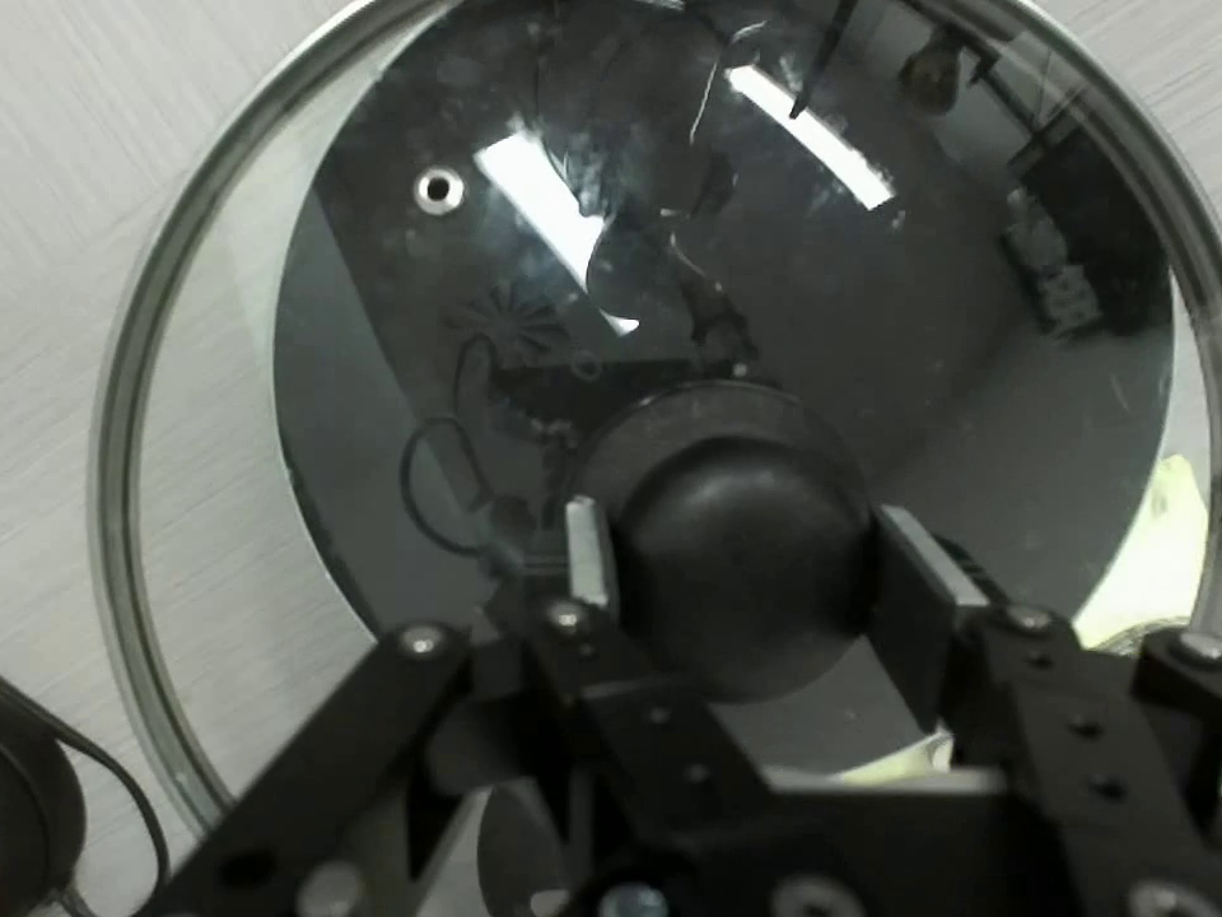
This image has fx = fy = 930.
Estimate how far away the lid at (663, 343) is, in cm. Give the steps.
Real size ~ 25.3 cm
Endpoints: (97, 448), (1221, 240)
Size in the image = sqrt((1221 - 97)**2 + (448 - 240)**2) = 1143 px
Distance from the camera = focal length * real size / size in the image = 930 * 25.3 / 1143 = 20.6 cm
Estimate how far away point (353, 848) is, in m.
0.089
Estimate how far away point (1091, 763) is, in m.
0.092
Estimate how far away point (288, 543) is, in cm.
39.6
